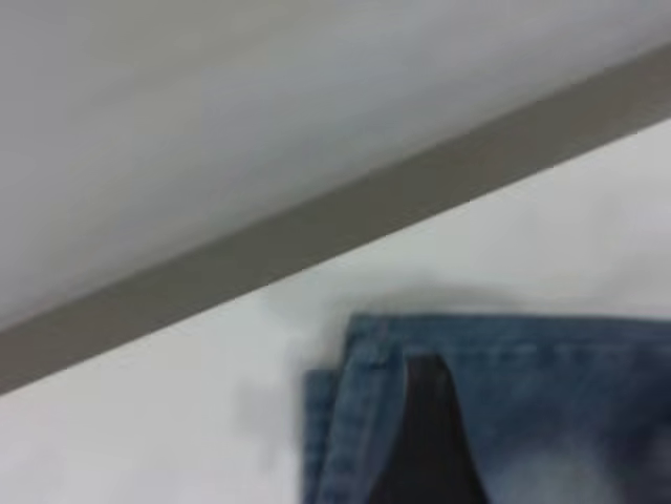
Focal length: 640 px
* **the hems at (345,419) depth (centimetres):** 33
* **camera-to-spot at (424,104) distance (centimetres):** 38
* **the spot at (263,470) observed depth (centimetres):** 34
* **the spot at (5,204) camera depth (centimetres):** 37
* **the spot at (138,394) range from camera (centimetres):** 35
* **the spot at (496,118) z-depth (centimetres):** 39
